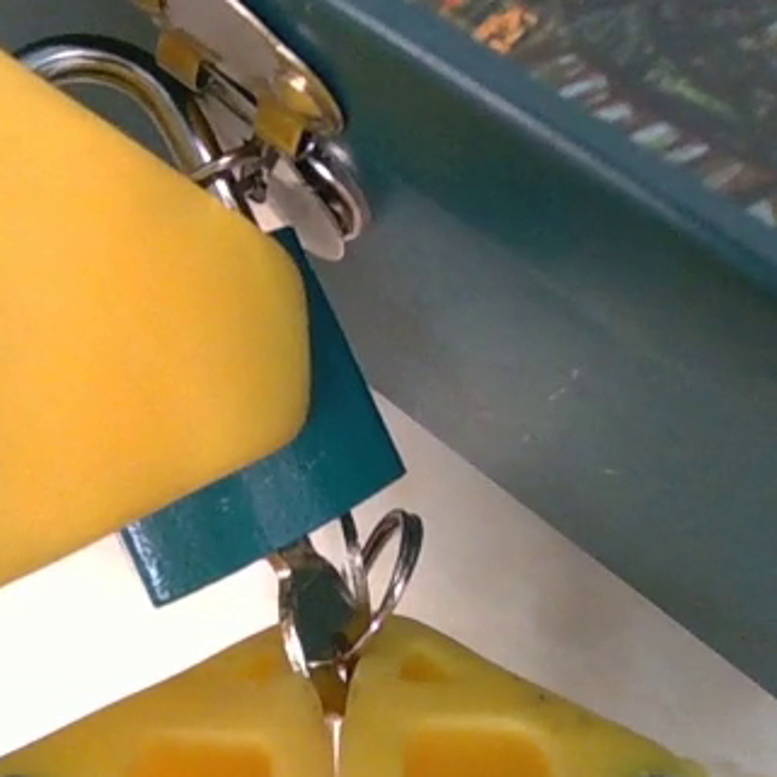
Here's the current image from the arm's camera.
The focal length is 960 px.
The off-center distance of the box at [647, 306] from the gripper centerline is 2.2 cm to the right.
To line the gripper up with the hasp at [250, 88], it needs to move 0.7 cm to the left.
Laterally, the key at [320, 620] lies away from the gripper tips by 0.2 cm to the left.
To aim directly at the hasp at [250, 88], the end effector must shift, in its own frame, up.
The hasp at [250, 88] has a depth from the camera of 7.5 cm.
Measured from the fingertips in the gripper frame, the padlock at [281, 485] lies 0.5 cm to the left, 2.8 cm up and 0.7 cm back.
